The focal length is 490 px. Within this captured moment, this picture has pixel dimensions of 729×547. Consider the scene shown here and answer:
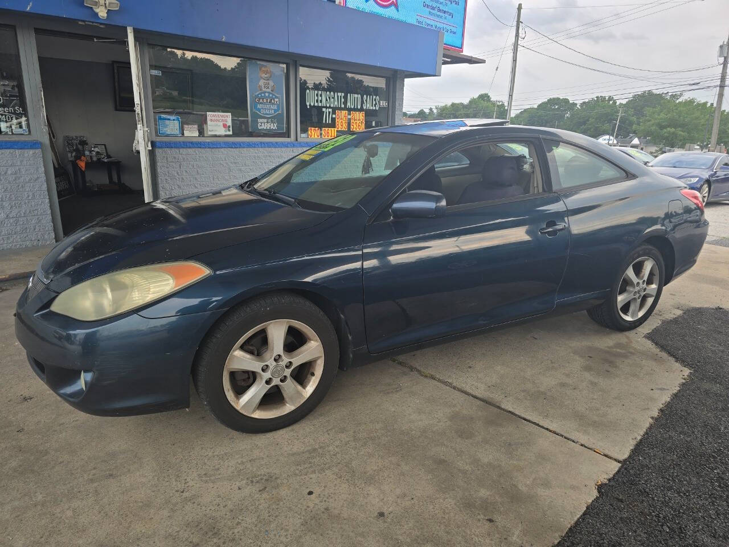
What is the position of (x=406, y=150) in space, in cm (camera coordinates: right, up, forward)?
(26, 76, 304)

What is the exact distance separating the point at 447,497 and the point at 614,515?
26.8 inches

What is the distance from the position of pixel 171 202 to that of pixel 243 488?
187 cm

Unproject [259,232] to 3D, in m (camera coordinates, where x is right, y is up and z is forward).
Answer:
(-0.52, 0.21, 2.46)

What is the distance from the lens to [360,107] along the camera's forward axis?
8.95 metres

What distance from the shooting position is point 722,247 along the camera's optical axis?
7273 mm

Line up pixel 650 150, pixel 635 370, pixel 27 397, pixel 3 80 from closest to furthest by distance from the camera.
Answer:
pixel 27 397, pixel 635 370, pixel 3 80, pixel 650 150

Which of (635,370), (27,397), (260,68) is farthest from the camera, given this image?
(260,68)

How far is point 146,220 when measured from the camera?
273cm

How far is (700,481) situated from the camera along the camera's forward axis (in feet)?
7.37

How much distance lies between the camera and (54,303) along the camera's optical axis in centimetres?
221

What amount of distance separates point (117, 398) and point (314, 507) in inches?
38.5

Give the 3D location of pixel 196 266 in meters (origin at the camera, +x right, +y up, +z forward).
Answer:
(-0.76, 0.03, 2.22)

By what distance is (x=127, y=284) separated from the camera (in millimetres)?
2168

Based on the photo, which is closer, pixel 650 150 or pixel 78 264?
pixel 78 264

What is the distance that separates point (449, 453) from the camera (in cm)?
240

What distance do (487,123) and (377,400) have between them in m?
1.94

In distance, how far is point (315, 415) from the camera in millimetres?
2695

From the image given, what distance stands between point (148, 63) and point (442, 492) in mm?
6561

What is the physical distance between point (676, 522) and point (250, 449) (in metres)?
1.87

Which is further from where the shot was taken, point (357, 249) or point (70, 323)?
point (357, 249)

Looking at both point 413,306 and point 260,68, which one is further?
point 260,68

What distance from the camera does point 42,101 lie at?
5.62 m
